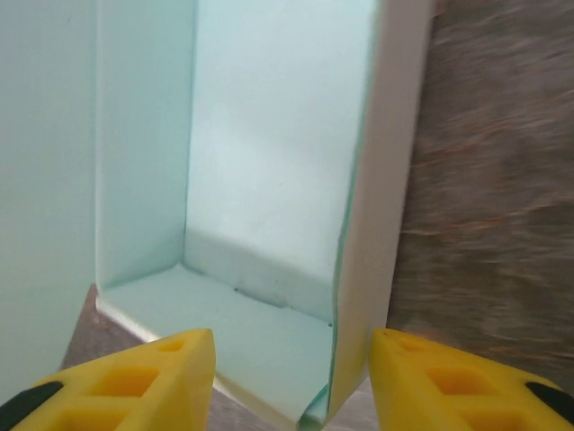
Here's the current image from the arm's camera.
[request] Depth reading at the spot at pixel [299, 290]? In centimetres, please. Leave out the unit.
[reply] 13.0
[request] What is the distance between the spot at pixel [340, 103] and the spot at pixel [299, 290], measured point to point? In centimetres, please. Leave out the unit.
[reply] 6.8
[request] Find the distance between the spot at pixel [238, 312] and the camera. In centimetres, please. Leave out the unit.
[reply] 13.2
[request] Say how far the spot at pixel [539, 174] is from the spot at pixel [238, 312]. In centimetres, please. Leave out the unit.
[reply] 10.4
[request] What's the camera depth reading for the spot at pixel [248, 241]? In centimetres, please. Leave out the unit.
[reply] 14.3
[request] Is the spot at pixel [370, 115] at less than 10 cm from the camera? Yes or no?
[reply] Yes
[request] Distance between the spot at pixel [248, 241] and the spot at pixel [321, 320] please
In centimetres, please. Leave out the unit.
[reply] 4.2
